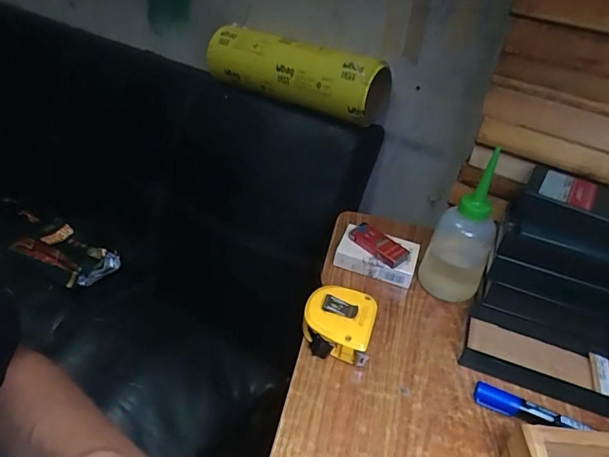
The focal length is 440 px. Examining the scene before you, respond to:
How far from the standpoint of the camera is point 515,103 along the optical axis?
422 millimetres

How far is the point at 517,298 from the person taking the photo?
0.428 metres

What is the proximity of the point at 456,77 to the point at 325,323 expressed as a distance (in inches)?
17.32

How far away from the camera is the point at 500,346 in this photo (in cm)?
42.8

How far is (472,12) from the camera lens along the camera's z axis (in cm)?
57.5

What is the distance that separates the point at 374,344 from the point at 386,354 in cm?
1.5

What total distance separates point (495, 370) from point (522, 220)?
5.50 inches

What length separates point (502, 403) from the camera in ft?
1.244

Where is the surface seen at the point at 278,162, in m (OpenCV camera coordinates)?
(-0.049, -0.124, 0.824)

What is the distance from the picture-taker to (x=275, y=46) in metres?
0.730

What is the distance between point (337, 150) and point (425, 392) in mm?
453

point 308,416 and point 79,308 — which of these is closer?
point 308,416

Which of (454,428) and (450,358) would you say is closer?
(454,428)

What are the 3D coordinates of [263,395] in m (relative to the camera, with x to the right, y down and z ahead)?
(-0.073, 0.295, 0.780)

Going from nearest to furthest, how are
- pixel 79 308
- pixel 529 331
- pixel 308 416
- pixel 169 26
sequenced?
pixel 308 416
pixel 529 331
pixel 79 308
pixel 169 26

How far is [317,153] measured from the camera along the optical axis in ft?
2.521

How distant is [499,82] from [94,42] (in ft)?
3.366

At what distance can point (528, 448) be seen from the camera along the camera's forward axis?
30.1cm

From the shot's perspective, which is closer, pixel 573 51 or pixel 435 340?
pixel 573 51

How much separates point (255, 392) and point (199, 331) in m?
0.165

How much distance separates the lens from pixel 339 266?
1.658 ft

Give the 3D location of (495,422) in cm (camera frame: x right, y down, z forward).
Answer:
(16.4, 16.6, 37.7)

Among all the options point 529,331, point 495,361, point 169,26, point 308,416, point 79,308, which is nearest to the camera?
point 308,416
